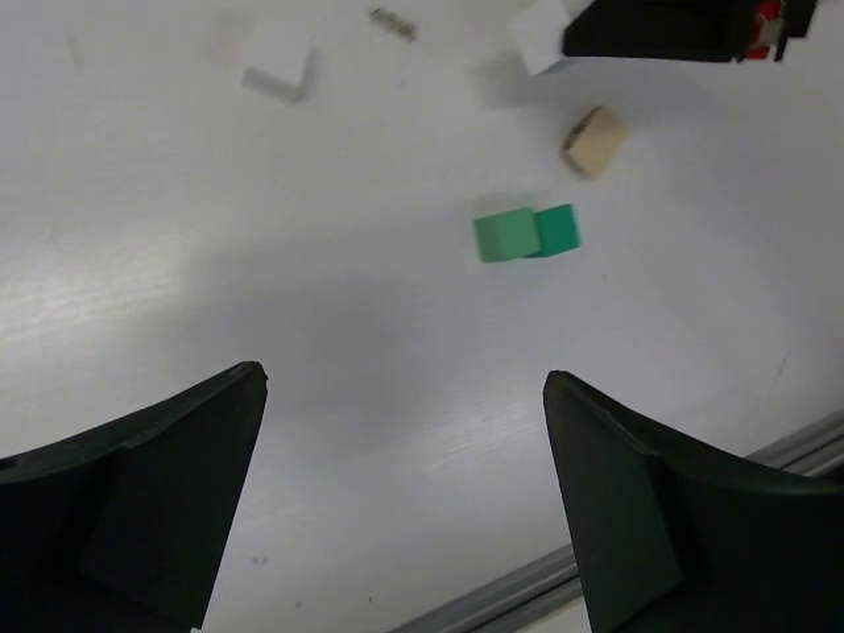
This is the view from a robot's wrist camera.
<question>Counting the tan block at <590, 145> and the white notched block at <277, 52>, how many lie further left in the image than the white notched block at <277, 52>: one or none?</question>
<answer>None</answer>
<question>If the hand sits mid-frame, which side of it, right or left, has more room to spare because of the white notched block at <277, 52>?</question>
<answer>Right</answer>
